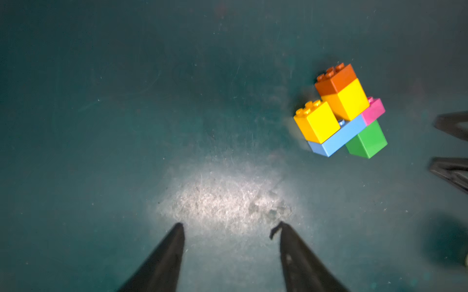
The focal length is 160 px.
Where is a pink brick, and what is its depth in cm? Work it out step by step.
Pixel: (376, 110)
Edges: (361, 114), (382, 105)
Span in the image = √((382 − 361)² + (114 − 105)²) = 23 px
True span ≈ 2.9 cm
Distance = focal length × true span / span in the image = 160 × 2.9 / 23 = 20.2 cm
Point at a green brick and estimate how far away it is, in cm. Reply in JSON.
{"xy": [368, 143], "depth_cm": 21.4}
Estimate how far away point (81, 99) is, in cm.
18.9
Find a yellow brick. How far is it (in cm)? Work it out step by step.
Pixel: (314, 118)
Edges: (306, 103), (327, 139)
Span in the image = √((327 − 306)² + (139 − 103)²) = 42 px
True span ≈ 5.0 cm
Distance = focal length × true span / span in the image = 160 × 5.0 / 42 = 19.0 cm
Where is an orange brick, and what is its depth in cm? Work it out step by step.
Pixel: (340, 75)
Edges: (327, 69), (342, 89)
Span in the image = √((342 − 327)² + (89 − 69)²) = 25 px
True span ≈ 3.2 cm
Distance = focal length × true span / span in the image = 160 × 3.2 / 25 = 20.5 cm
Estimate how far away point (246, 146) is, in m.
0.22
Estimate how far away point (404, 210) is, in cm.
27.0
